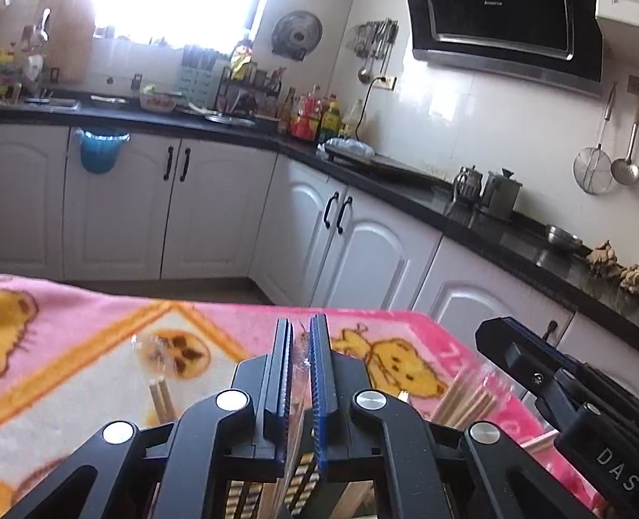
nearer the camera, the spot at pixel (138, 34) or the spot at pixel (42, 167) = spot at pixel (42, 167)
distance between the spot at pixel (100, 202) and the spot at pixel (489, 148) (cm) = 149
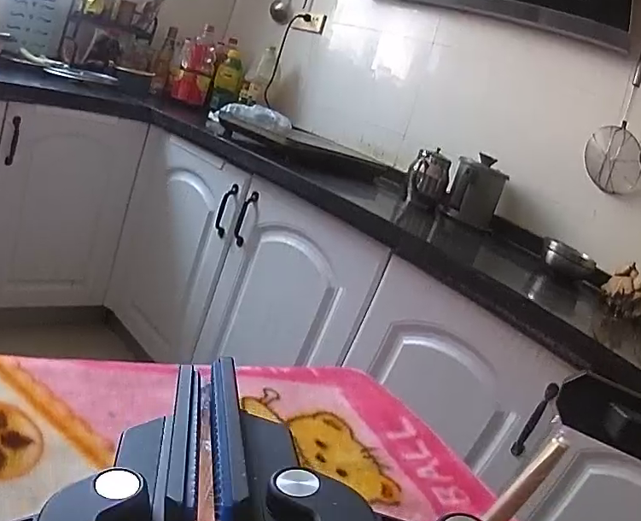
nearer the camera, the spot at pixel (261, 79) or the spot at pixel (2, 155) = spot at pixel (2, 155)
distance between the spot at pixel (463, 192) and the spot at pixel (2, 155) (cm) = 112
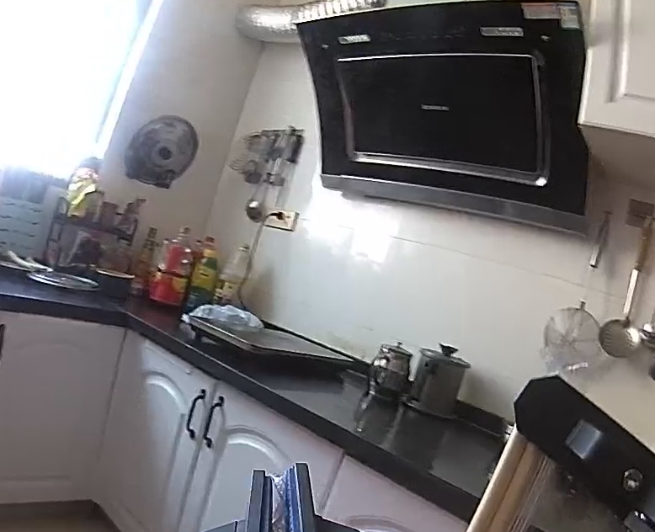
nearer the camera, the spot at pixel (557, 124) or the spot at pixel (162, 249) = spot at pixel (557, 124)
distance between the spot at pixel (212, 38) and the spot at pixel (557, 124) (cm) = 153
